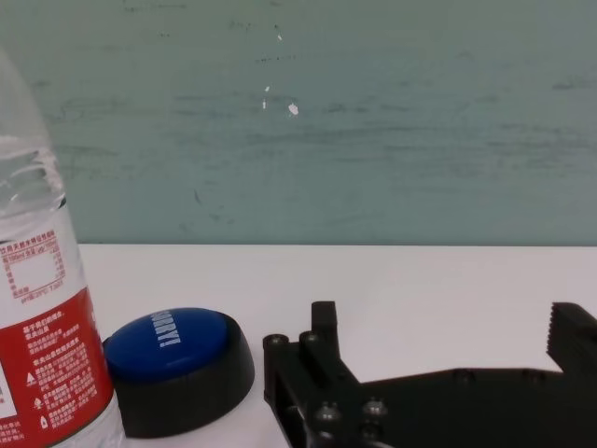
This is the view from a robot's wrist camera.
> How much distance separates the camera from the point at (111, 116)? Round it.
0.53 metres
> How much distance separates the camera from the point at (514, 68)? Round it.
0.43 metres
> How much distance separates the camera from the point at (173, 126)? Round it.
0.52 metres
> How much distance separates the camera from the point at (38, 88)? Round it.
0.54 metres
